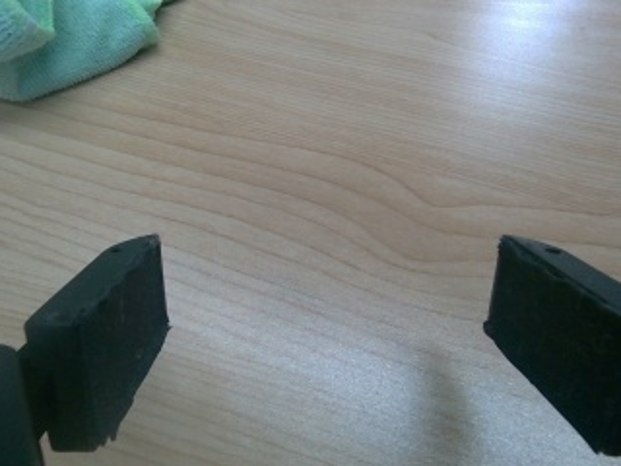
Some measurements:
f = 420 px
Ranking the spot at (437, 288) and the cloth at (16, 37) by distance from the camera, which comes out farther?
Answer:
Comparing the spot at (437, 288) with the cloth at (16, 37), the object at greater depth is the cloth at (16, 37).
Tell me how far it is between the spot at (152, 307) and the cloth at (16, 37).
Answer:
The Euclidean distance from the spot at (152, 307) to the cloth at (16, 37) measures 5.8 inches.
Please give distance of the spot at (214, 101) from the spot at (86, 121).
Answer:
The spot at (214, 101) and the spot at (86, 121) sit about 2.3 inches from each other.
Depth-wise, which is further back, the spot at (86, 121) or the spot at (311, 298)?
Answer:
Between the spot at (86, 121) and the spot at (311, 298), the more distant from the lens is the spot at (86, 121).
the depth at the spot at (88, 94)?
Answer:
The spot at (88, 94) is at a depth of 7.6 inches.
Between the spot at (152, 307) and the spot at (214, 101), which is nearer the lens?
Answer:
Between the spot at (214, 101) and the spot at (152, 307), the lens is nearest to the spot at (152, 307).
